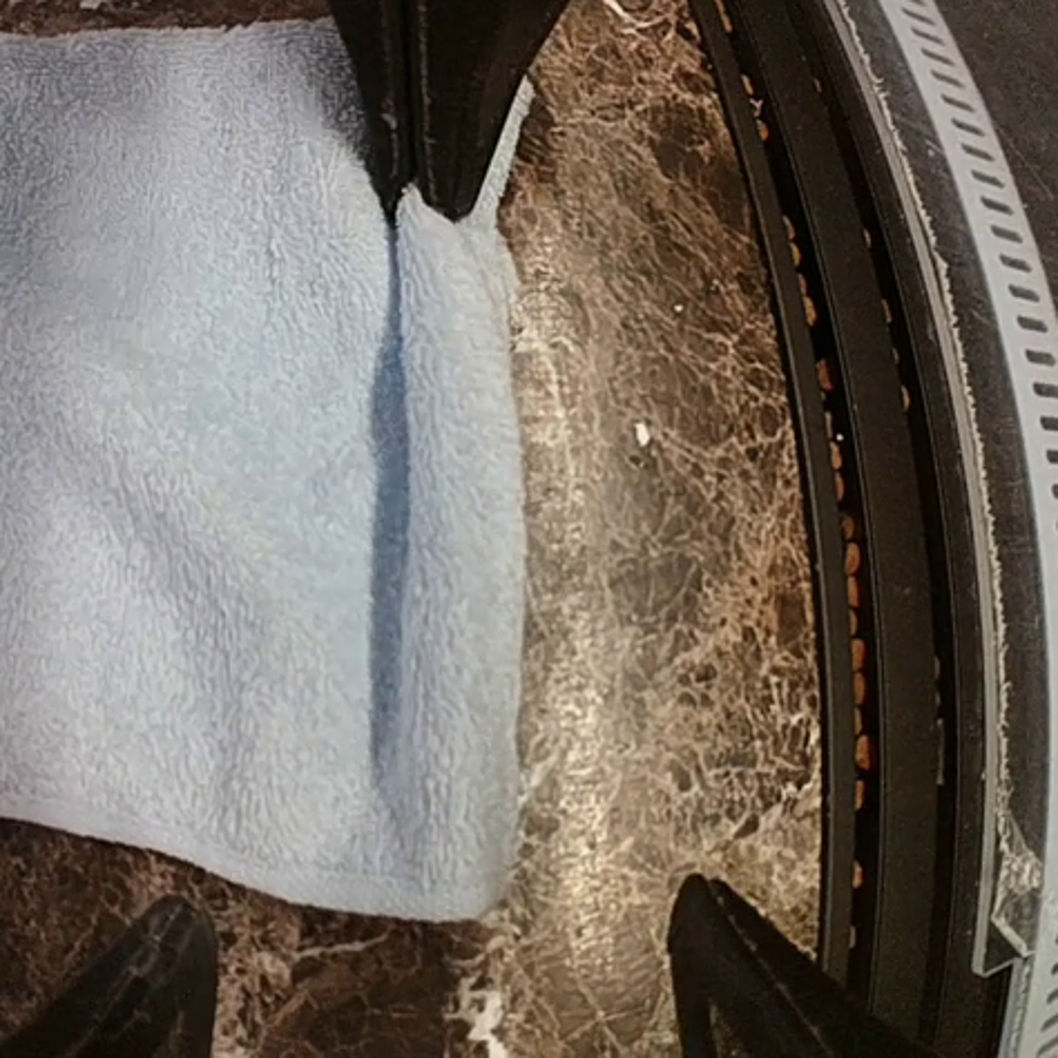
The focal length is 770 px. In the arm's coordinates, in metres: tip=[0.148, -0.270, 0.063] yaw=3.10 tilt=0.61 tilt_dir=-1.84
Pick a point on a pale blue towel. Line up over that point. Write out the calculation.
Pale blue towel: pixel (130, 545)
Spot straight below the gripper: (412, 860)
Gap right in the image ≈ -0.052 m
Gap up in the image ≈ 0.058 m
Image right, in the arm's axes = (cos(yaw), sin(yaw)) = (cos(3.10), sin(3.10)) = (-0.999, 0.042)
Image up, in the arm's axes = (-sin(yaw), cos(yaw)) = (-0.042, -0.999)
Move = gap right * image right + gap up * image up = -0.052 * (-0.999, 0.042) + 0.058 * (-0.042, -0.999) = (0.050, -0.060) m
Goal = tip + move = (0.148, -0.270) + (0.050, -0.060) = (0.198, -0.330) m
Distance to move = sqrt(0.050^2 + (-0.060)^2) = 0.078 m
Lined up before the move (within 0.02 m)? 0.078 >= 0.02, so no
